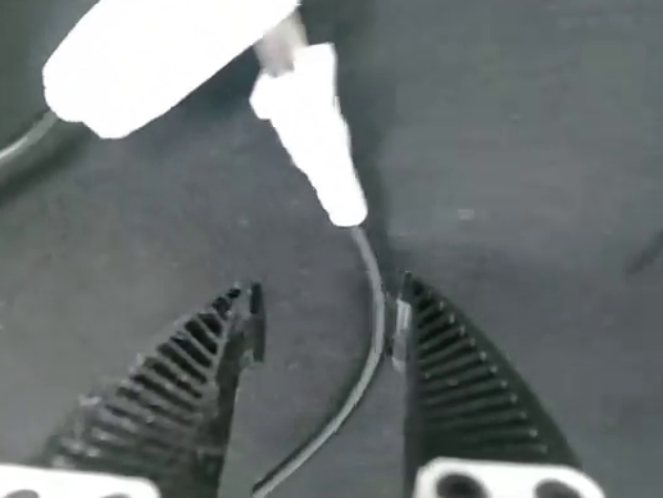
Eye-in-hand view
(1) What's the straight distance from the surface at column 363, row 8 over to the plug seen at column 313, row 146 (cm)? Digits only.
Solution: 3.2
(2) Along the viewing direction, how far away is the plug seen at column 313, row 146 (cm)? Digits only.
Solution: 13.1
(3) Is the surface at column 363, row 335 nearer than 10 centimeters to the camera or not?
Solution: no
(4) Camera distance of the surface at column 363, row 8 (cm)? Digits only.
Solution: 12.5
